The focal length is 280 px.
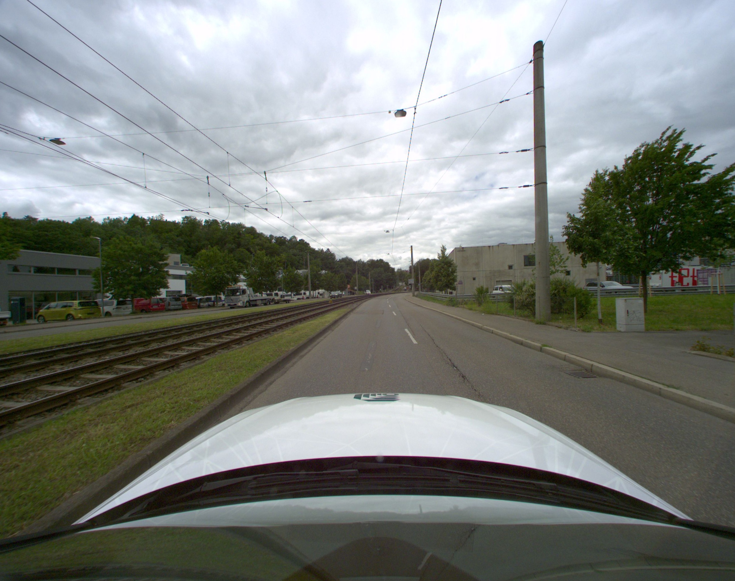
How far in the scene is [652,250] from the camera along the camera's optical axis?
41.6 ft

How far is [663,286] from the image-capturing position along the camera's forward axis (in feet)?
99.0

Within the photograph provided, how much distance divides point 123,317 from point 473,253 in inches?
1631

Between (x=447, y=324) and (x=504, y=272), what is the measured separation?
108ft

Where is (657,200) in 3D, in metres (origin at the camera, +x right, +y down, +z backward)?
(13.24, -4.07, -12.80)

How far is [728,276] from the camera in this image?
24.9 m

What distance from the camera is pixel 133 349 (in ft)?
26.9

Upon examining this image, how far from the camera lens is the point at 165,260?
1058 inches

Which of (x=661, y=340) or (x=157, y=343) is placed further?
(x=157, y=343)

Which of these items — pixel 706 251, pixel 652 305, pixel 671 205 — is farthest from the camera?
pixel 652 305

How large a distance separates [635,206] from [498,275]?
25.6m

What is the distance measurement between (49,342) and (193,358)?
6623 millimetres

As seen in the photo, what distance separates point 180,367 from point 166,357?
5.89ft

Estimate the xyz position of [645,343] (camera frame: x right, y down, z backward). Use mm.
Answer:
(6606, 1312, -6658)

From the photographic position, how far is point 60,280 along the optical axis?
31156mm

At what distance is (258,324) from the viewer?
13.0 metres

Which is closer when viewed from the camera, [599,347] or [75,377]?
[75,377]

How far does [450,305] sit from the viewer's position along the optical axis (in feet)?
79.0

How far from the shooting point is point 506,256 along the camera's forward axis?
40.6 m

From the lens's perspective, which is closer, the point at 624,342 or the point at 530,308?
the point at 624,342

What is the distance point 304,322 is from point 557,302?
13196 mm

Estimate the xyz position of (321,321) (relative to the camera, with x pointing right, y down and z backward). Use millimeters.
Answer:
(-2267, 1448, -12302)

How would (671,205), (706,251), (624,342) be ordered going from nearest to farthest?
(624,342), (706,251), (671,205)
